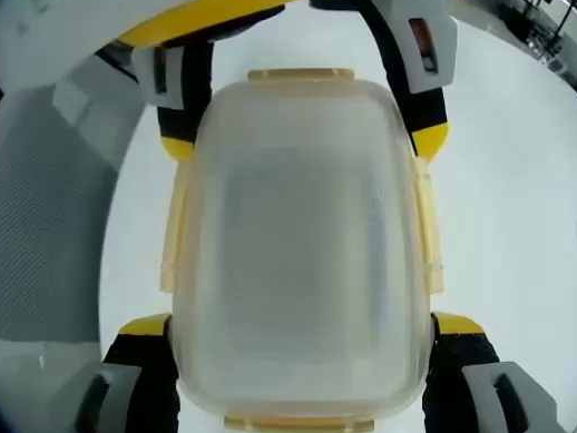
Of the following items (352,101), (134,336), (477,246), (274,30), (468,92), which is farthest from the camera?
(274,30)

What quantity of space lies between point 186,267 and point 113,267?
136 mm

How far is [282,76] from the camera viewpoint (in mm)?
124

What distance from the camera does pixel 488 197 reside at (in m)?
0.16

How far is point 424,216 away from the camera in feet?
0.31

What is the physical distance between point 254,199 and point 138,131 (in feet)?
0.64

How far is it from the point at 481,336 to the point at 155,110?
31.8 cm

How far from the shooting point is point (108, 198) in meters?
0.21

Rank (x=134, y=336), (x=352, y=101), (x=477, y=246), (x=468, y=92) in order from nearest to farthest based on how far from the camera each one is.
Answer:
(x=134, y=336) < (x=352, y=101) < (x=477, y=246) < (x=468, y=92)

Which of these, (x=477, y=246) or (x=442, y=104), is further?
(x=477, y=246)

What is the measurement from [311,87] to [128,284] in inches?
8.00

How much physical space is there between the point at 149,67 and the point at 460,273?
232 mm

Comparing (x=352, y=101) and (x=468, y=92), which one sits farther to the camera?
(x=468, y=92)

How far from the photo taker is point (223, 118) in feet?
0.38

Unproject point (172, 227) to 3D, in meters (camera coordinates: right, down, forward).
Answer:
(-0.053, 0.005, 0.098)

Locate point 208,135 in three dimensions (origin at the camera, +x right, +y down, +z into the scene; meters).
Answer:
(-0.042, -0.042, 0.114)

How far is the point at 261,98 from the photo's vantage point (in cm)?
12.0

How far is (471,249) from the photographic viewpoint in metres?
0.15

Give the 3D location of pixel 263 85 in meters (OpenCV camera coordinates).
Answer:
(-0.015, -0.076, 0.122)

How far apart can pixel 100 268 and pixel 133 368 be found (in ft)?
0.56

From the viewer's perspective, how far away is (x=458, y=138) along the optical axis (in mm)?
177

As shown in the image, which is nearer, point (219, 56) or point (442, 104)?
point (442, 104)

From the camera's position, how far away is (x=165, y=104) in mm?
93
